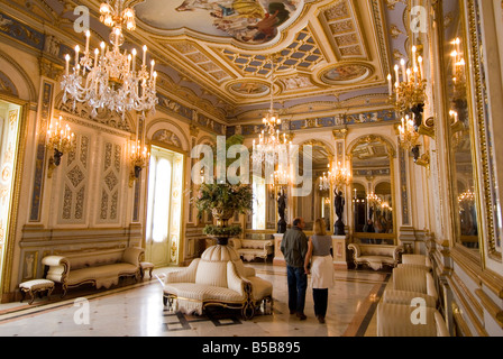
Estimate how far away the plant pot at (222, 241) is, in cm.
483.6
